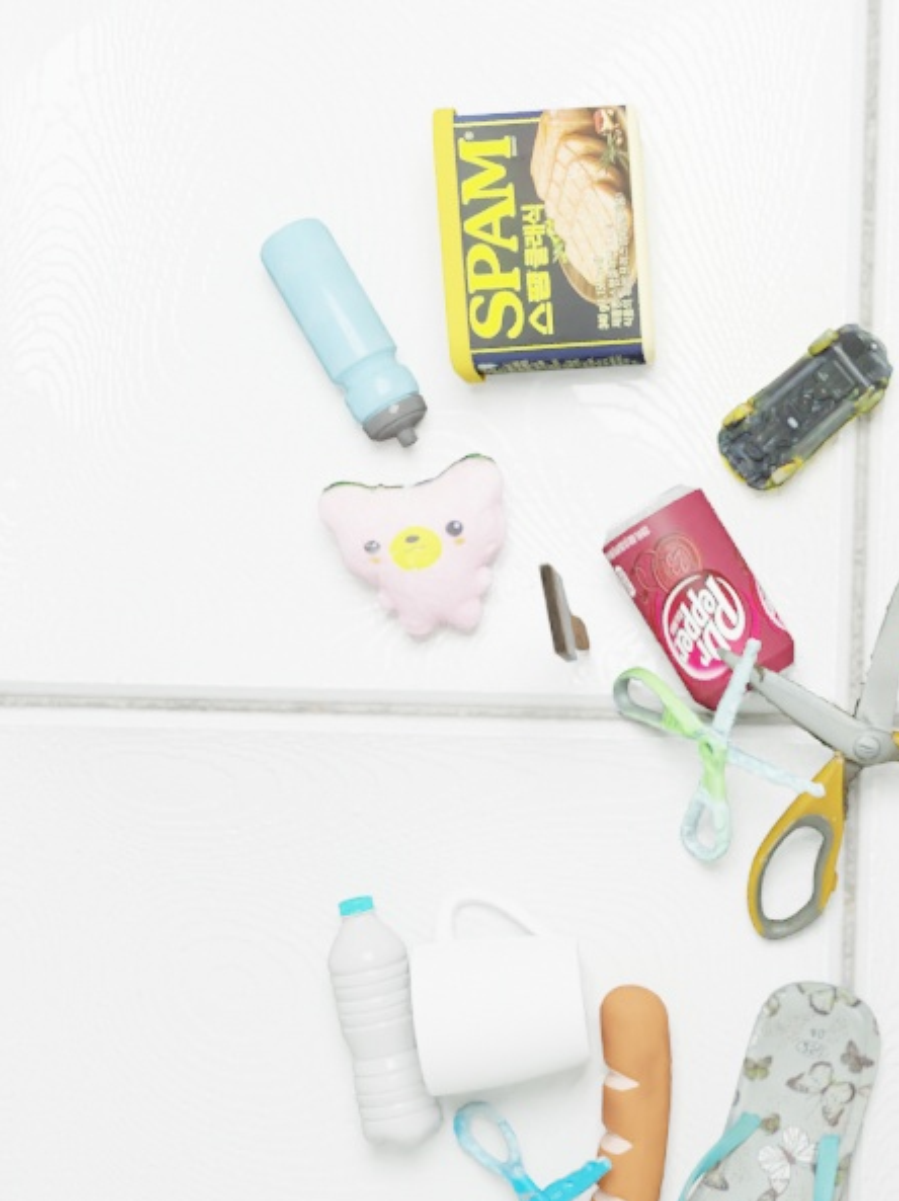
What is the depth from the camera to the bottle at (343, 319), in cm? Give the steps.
Opposite edges: (285, 225), (411, 444)
Real span across the line of sight: about 13.6 cm
Span in pixels = sqrt((411 - 285)^2 + (444 - 225)^2) = 253 px
Focal length: about 1860 px
Distance from the camera = focal length * real span / span in pixels = 1860 * 13.6 / 253 = 100.0 cm
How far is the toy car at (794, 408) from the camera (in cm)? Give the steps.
Opposite edges: (731, 469), (882, 343)
Real span across the line of sight: about 10.6 cm
Span in pixels = sqrt((882 - 731)^2 + (469 - 343)^2) = 197 px
Distance from the camera = focal length * real span / span in pixels = 1860 * 10.6 / 197 = 100.1 cm
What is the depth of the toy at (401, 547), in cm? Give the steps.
Opposite edges: (320, 516), (507, 516)
Real span across the line of sight: about 10.1 cm
Span in pixels = 507 - 320 = 187 px
Distance from the camera = focal length * real span / span in pixels = 1860 * 10.1 / 187 = 100.5 cm
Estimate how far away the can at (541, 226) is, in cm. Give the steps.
Opposite edges: (541, 109), (541, 372)
Real span across the line of sight: about 13.8 cm
Span in pixels = 372 - 109 = 263 px
Distance from the camera = focal length * real span / span in pixels = 1860 * 13.8 / 263 = 97.6 cm
